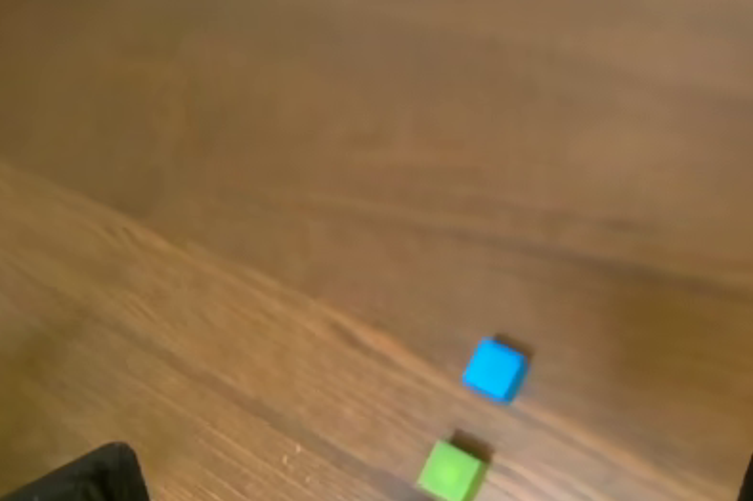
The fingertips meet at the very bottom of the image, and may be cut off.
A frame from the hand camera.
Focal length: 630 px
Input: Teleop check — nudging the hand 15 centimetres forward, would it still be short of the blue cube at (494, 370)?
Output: Yes.
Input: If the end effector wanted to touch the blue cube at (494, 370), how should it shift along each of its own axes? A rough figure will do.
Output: Right 3 centimetres, down 13 centimetres and forward 21 centimetres.
